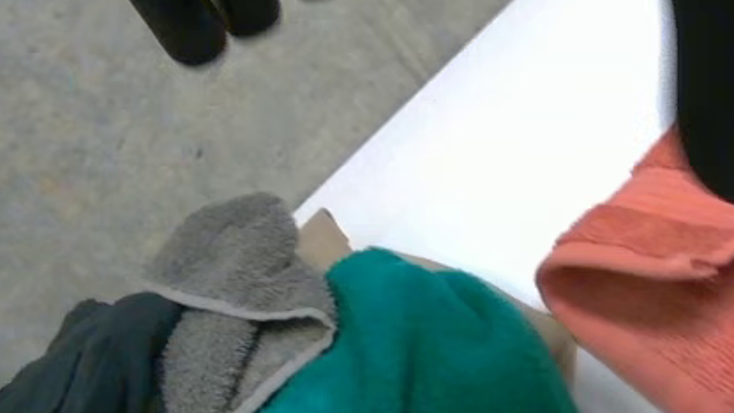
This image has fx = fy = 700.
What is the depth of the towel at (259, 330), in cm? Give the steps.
Actual size ≈ 8.3 cm
Edge pixels: (164, 350), (333, 316)
Size in pixels = sqrt((333 - 164)^2 + (350 - 316)^2) = 172 px
Distance from the camera = focal length * actual size / size in pixels = 700 * 8.3 / 172 = 33.8 cm
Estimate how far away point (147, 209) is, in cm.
61.8
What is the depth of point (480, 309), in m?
0.317
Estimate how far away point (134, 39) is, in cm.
59.2
